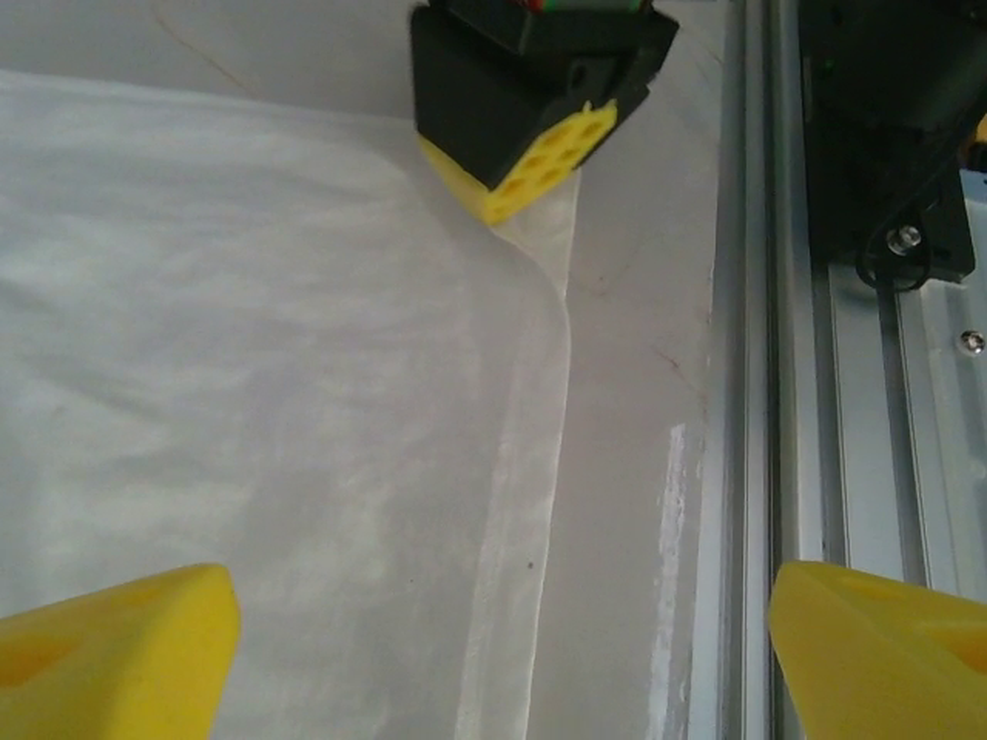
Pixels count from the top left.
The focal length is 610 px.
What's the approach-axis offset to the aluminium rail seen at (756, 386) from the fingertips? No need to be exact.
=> ~14 cm
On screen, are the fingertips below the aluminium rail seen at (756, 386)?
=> yes
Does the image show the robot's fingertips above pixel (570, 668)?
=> yes
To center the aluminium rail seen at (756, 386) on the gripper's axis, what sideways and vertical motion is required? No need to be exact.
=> 10 cm to the right and 3 cm down
